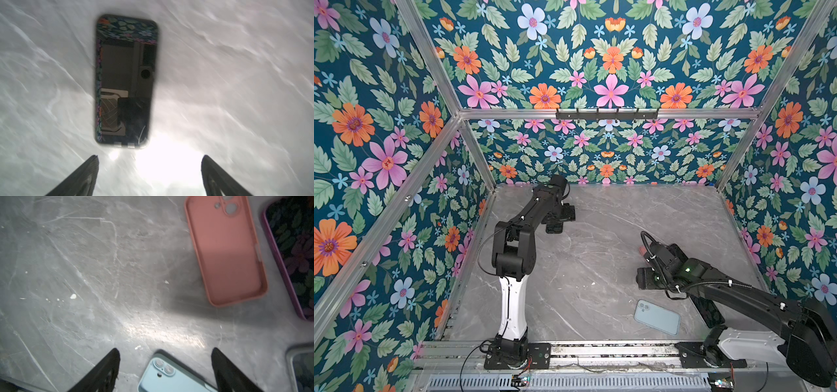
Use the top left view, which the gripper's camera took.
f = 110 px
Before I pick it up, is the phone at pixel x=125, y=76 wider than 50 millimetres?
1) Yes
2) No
1)
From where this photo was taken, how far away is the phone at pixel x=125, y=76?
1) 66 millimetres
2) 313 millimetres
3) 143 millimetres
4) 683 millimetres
3)
